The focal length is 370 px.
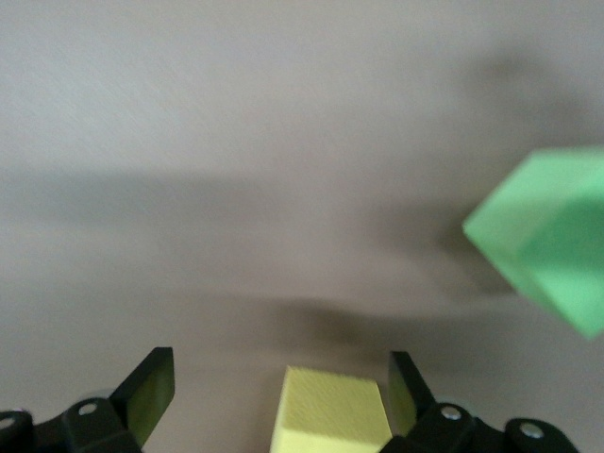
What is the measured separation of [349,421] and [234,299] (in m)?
0.096

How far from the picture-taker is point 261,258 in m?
0.223

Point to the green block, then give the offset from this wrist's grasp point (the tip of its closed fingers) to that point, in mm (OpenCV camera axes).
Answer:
(548, 240), offset (116, -58, -7)

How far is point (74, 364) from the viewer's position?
24.2 centimetres

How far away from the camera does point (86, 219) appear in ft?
0.728

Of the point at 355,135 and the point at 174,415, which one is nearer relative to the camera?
the point at 355,135

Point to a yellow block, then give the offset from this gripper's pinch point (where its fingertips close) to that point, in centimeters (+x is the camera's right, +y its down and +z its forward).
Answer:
(330, 413), offset (2.4, 3.4, 2.7)

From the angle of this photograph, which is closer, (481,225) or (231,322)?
(481,225)

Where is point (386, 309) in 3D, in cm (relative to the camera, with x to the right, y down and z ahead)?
(5.1, 4.9, 22.7)

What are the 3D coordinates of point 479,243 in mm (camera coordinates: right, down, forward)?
(97, 7, 202)

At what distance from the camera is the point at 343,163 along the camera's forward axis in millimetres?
210

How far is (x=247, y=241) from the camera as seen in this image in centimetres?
22.1

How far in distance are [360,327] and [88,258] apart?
176mm

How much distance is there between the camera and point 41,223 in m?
0.223

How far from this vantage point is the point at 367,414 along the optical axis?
19.6cm

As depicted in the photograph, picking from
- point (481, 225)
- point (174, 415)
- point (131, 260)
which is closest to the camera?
point (481, 225)

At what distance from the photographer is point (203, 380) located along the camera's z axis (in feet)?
0.792

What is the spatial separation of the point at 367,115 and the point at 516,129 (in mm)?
84

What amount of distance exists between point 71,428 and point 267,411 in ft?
0.541
